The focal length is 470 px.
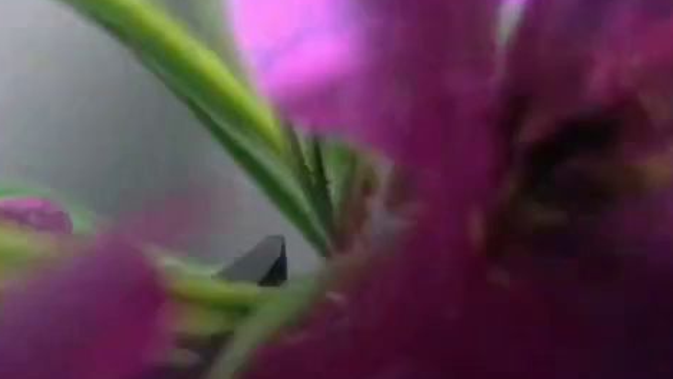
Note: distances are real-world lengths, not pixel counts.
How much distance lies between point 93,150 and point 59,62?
0.078 metres

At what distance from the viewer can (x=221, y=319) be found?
0.068m

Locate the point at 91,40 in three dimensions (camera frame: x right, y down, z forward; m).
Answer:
(-0.180, -0.109, 0.333)

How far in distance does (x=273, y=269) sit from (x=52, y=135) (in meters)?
0.281

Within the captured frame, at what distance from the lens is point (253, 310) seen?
7.2 cm

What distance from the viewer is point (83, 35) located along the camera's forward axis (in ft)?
1.094

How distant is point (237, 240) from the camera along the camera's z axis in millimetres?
290

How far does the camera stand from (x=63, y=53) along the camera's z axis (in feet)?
1.069

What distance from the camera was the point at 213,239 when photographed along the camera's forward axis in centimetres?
28.8

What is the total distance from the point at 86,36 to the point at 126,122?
8.2cm

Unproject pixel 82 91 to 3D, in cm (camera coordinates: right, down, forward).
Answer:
(-17.6, -6.8, 31.6)

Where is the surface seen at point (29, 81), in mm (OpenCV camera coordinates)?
(-213, -75, 314)

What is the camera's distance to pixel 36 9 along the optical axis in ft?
1.108

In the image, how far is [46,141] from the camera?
0.982ft

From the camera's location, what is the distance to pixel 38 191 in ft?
0.940
